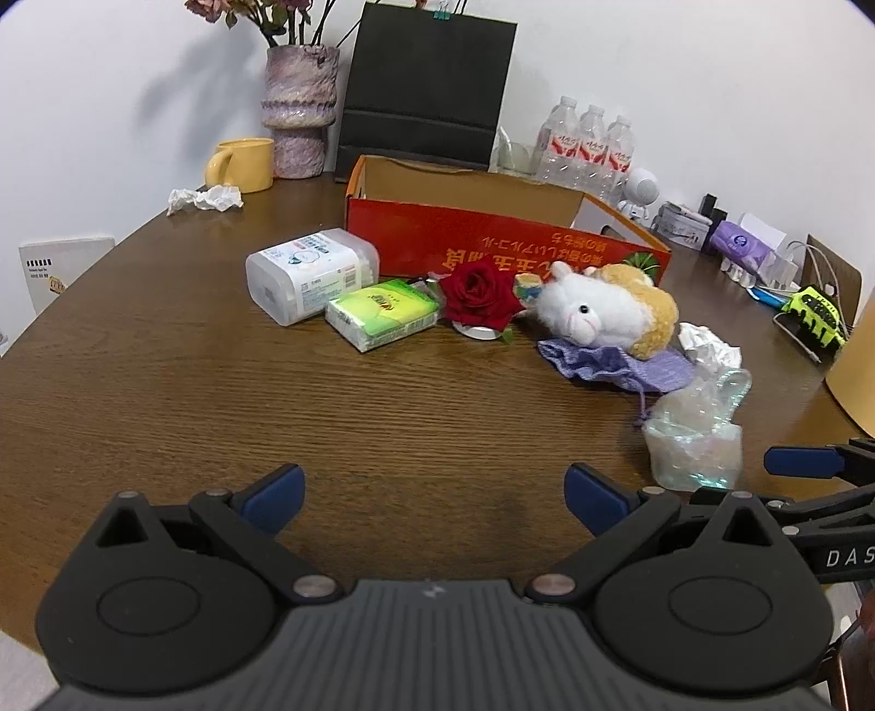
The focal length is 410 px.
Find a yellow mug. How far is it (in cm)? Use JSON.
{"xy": [244, 161], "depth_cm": 50.1}
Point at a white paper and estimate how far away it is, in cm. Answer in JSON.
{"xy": [220, 198], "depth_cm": 46.2}
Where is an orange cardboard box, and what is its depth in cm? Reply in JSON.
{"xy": [426, 218], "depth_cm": 32.6}
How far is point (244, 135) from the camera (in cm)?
65.1
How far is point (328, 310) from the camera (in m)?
0.277
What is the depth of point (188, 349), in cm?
24.1
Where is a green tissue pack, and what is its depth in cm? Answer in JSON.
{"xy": [372, 317], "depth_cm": 26.6}
